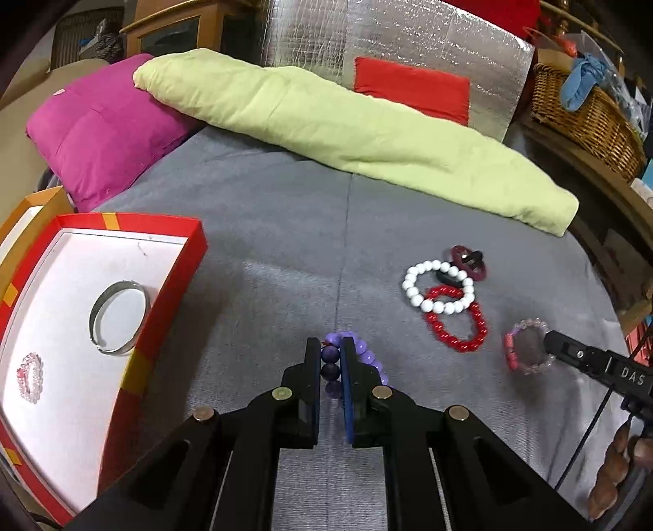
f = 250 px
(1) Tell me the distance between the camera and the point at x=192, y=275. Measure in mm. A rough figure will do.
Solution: 182 mm
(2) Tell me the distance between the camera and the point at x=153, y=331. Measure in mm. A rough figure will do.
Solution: 127 mm
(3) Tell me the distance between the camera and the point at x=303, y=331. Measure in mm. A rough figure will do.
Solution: 170 mm
